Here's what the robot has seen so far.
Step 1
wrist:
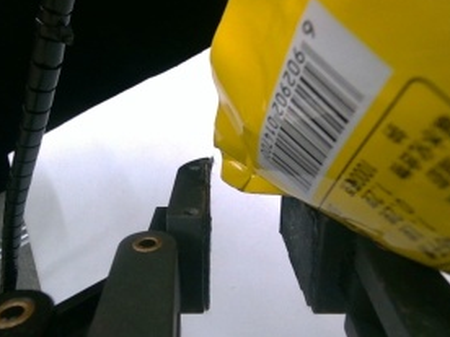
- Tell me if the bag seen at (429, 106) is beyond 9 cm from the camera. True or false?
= false
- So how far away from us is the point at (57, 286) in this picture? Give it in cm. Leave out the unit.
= 26.3
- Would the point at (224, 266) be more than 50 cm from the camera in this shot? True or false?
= false
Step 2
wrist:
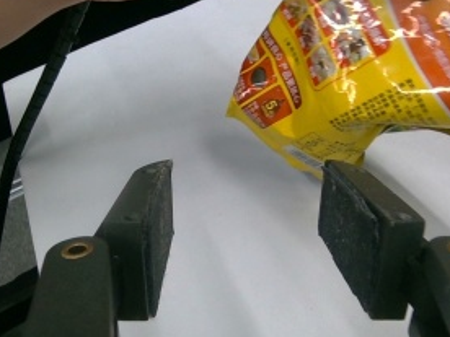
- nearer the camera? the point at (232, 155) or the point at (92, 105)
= point at (232, 155)
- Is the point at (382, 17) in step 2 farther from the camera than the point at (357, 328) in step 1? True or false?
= true
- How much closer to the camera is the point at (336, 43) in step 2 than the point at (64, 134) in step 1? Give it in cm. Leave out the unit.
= 23.7
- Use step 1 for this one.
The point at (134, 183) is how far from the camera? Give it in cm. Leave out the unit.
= 31.6
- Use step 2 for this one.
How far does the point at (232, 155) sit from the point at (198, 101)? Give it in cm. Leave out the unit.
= 7.1
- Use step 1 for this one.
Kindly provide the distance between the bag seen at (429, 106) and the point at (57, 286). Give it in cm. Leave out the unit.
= 28.4
